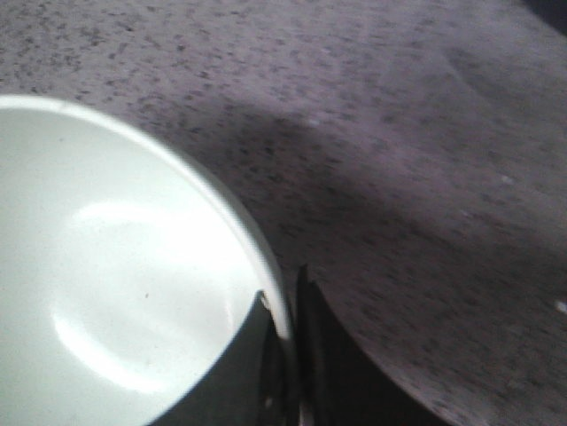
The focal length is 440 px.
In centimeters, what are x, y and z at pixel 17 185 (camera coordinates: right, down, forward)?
(-8.3, -0.5, 13.8)

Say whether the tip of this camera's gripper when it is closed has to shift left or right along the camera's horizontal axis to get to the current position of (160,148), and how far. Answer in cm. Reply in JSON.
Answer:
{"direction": "left", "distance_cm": 3.0}

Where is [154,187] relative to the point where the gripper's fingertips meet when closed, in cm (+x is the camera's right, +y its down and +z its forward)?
(-4.2, -3.7, 1.9)

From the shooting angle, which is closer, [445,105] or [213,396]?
[213,396]

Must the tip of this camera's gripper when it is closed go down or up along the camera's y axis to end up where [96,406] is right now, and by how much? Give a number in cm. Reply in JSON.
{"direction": "down", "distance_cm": 3.8}

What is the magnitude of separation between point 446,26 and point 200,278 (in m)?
0.139

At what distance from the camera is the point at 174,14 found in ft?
0.652

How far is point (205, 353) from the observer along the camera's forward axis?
0.483 feet

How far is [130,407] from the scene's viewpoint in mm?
151

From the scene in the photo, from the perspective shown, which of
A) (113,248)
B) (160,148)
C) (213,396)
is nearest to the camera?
(213,396)

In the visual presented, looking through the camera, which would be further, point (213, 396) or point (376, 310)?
point (376, 310)

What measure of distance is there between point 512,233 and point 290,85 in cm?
10.9

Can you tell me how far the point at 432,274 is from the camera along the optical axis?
0.179 meters

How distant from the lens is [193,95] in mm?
197

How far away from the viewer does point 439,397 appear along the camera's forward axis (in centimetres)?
17.9

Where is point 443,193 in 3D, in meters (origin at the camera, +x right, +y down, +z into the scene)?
(0.066, -0.004, 0.179)

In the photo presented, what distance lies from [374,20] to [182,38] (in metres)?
0.085

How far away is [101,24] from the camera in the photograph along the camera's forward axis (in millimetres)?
204

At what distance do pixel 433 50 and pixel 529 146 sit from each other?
54mm

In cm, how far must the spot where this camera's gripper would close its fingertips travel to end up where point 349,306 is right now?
7.4

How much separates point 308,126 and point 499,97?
7.7cm

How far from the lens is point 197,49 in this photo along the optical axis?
197mm

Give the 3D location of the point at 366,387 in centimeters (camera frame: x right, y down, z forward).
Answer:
(1.4, 2.9, 7.0)

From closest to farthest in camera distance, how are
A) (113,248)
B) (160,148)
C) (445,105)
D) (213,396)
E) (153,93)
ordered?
(213,396), (160,148), (113,248), (445,105), (153,93)

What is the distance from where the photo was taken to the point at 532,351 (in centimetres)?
17.3

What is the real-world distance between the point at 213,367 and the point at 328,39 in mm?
151

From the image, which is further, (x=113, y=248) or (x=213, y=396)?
(x=113, y=248)
